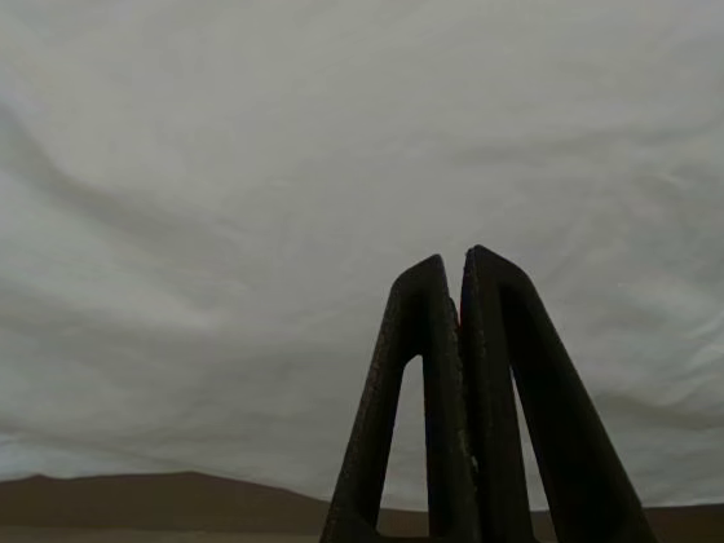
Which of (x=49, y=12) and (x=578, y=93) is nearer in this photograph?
(x=578, y=93)

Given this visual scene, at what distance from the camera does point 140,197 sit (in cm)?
33.4

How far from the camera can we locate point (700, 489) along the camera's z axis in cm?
39.5

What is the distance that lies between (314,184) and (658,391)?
0.16 metres

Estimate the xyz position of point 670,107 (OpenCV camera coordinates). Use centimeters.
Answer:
(11.5, -6.1, 31.6)

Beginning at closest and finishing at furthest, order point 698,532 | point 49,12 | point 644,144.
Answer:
point 644,144 → point 49,12 → point 698,532

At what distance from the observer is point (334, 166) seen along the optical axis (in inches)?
12.72

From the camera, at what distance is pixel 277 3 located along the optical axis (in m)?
0.35

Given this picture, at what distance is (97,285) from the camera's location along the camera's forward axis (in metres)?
0.34

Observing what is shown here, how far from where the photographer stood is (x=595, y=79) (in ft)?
1.04

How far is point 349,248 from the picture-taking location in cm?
32.5

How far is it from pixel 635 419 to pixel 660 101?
132mm

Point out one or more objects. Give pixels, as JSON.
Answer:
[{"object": "bed", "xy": [201, 494]}]

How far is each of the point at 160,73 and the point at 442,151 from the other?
0.12 m

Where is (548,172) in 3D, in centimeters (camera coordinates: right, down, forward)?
(7.0, -3.7, 31.7)

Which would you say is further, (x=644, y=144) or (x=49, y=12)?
(x=49, y=12)

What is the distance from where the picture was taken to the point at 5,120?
348mm

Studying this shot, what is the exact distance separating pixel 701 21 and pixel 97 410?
293 mm
